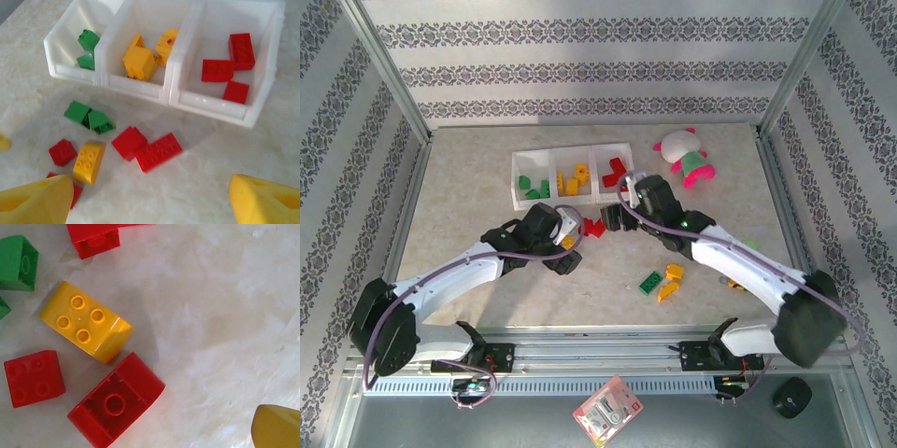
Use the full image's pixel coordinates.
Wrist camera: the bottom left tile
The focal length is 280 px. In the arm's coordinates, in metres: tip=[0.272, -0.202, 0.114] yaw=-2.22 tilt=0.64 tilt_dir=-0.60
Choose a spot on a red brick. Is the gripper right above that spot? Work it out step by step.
Red brick: at (115, 402)
Spot straight below the gripper: (121, 394)
Error right in the picture ≈ -0.003 m
Error up in the picture ≈ -0.005 m
Picture right, in the arm's axes = (cos(yaw), sin(yaw)) = (cos(-2.22), sin(-2.22)) = (-0.605, -0.797)
Picture up, in the arm's axes = (-sin(yaw), cos(yaw)) = (0.797, -0.605)
Move = error right × picture right + error up × picture up = -0.003 × (-0.605, -0.797) + (-0.005) × (0.797, -0.605) = (-0.002, 0.005) m
Goal = tip + move = (0.272, -0.202) + (-0.002, 0.005) = (0.270, -0.197) m
Length of the move = √((-0.002)² + 0.005²) = 0.005 m
Lined up (within 0.02 m)? 0.005 < 0.02, so yes
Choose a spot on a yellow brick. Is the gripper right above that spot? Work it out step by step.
Yellow brick: at (85, 322)
Spot straight below the gripper: (121, 394)
Error right in the picture ≈ -0.023 m
Error up in the picture ≈ 0.047 m
Picture right, in the arm's axes = (cos(yaw), sin(yaw)) = (cos(-2.22), sin(-2.22)) = (-0.605, -0.797)
Picture up, in the arm's axes = (-sin(yaw), cos(yaw)) = (0.797, -0.605)
Move = error right × picture right + error up × picture up = -0.023 × (-0.605, -0.797) + 0.047 × (0.797, -0.605) = (0.051, -0.010) m
Goal = tip + move = (0.272, -0.202) + (0.051, -0.010) = (0.323, -0.212) m
Length of the move = √(0.051² + (-0.010)²) = 0.052 m
Lined up (within 0.02 m)? 0.052 ≥ 0.02, so no
